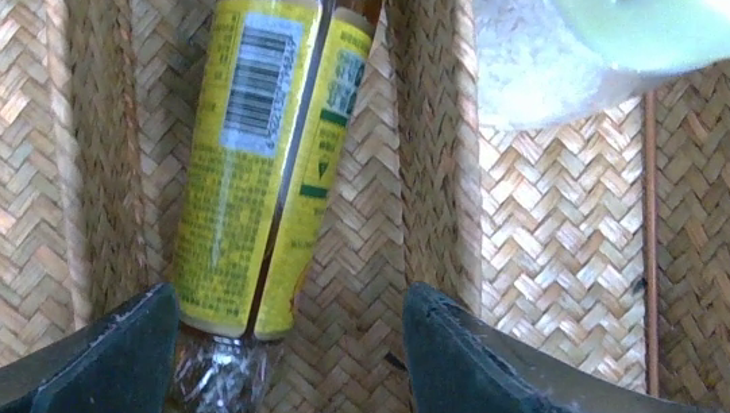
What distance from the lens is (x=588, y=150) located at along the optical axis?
20.4 centimetres

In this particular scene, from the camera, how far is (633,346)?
0.209 meters

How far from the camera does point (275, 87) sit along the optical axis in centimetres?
14.3

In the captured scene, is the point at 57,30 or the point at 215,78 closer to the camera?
the point at 57,30

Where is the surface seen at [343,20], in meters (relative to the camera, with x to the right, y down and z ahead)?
(-0.006, -0.046, 0.145)

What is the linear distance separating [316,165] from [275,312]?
4.1cm

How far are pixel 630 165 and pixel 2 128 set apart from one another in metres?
0.206

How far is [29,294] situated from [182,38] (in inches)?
3.81

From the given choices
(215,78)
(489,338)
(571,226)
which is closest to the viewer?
(489,338)

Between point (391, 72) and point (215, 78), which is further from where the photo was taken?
point (391, 72)

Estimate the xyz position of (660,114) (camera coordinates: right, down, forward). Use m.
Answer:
(0.095, -0.030, 0.204)

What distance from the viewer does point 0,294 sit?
0.175 metres

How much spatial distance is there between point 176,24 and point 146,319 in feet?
0.337

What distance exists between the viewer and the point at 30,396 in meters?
0.072

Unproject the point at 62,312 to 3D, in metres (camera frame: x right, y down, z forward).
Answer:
(-0.099, 0.035, 0.178)

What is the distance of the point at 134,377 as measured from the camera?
0.362ft

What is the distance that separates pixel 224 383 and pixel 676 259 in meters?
0.148

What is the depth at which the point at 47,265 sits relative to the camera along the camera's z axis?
0.580 feet

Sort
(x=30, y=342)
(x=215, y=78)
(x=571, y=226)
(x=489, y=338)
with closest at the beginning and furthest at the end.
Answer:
(x=489, y=338)
(x=215, y=78)
(x=30, y=342)
(x=571, y=226)

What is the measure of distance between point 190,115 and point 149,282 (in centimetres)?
5.6

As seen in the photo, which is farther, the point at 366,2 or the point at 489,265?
the point at 489,265

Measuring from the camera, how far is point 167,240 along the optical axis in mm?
182

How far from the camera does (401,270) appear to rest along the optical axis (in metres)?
0.194
